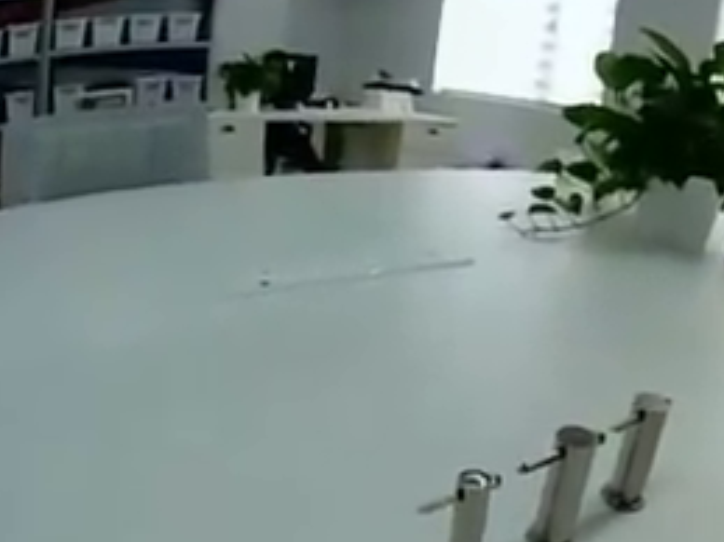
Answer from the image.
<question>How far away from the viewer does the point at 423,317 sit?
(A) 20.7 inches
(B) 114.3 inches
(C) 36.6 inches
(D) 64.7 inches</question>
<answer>(A) 20.7 inches</answer>
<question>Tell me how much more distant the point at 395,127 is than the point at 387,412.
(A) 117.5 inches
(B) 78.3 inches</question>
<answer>(A) 117.5 inches</answer>
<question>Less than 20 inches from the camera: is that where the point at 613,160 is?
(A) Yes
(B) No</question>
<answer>(B) No</answer>
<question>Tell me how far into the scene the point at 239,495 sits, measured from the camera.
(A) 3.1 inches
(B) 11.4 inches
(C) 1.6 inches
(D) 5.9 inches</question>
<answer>(B) 11.4 inches</answer>
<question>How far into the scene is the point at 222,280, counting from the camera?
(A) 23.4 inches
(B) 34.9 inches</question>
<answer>(A) 23.4 inches</answer>
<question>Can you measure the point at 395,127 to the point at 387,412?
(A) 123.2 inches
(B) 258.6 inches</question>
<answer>(A) 123.2 inches</answer>
